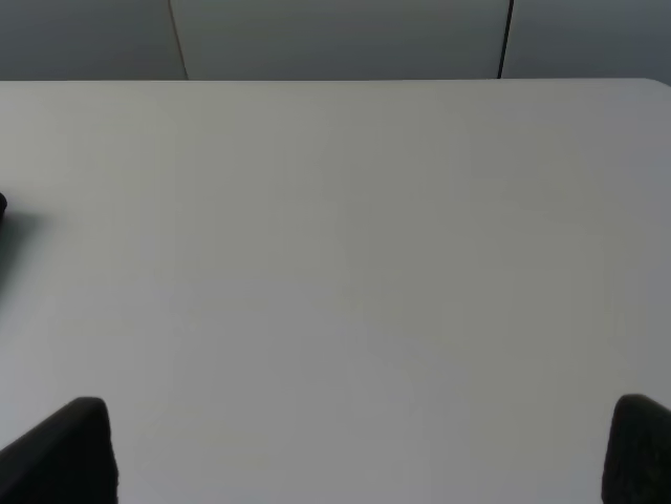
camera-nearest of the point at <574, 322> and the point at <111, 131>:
The point at <574, 322>
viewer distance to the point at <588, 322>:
44.3 centimeters
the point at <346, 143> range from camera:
58.8 centimeters
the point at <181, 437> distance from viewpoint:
39.7 centimeters
